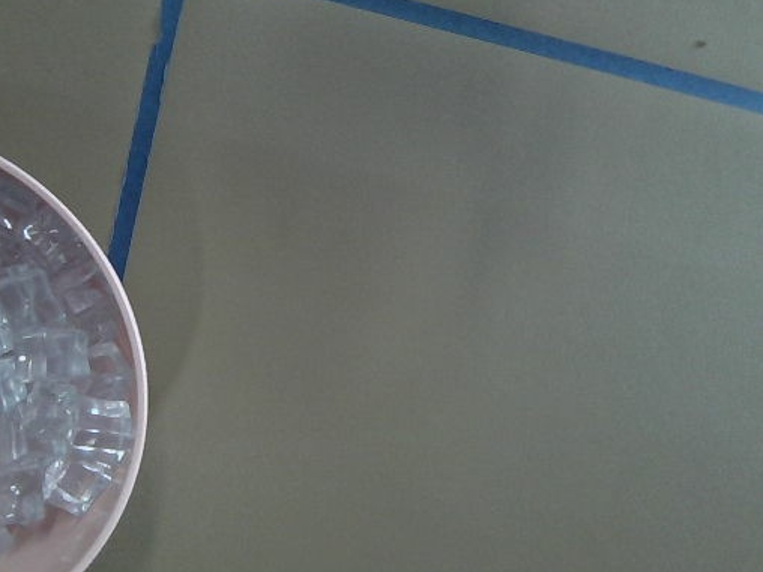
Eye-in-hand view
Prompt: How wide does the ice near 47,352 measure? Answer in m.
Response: 0.022 m

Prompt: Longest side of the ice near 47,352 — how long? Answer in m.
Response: 0.030 m

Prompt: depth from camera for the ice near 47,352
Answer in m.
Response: 0.292 m

